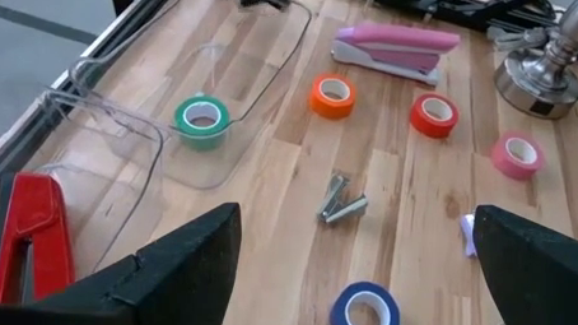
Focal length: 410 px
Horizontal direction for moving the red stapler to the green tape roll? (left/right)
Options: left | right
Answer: right
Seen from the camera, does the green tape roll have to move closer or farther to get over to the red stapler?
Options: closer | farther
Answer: closer
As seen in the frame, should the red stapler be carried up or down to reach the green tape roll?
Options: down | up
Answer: up
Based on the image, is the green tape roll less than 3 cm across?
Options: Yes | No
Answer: No
